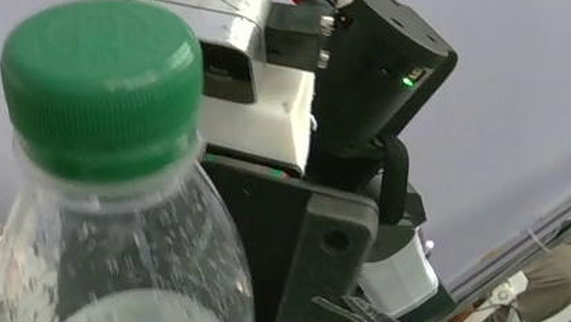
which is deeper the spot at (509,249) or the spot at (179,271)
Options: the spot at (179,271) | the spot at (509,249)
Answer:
the spot at (509,249)
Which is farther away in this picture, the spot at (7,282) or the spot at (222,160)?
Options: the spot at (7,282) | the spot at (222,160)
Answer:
the spot at (222,160)
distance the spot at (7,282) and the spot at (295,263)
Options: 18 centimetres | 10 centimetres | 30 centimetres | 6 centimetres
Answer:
10 centimetres
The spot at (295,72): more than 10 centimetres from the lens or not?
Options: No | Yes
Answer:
Yes
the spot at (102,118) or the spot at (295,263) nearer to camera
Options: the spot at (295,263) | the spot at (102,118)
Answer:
the spot at (102,118)
